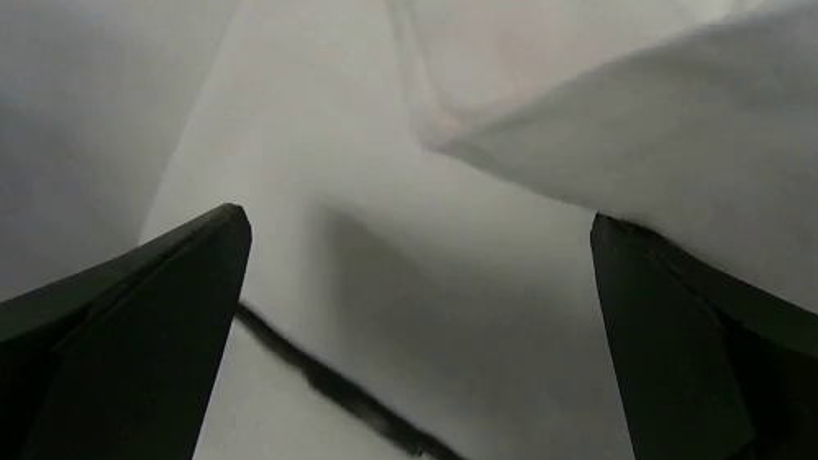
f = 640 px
The z-distance from the camera to the label at (366, 406) is 196 mm.
The left/right displacement of the label at (366, 406) relative to the tool tip is 18 mm to the left.
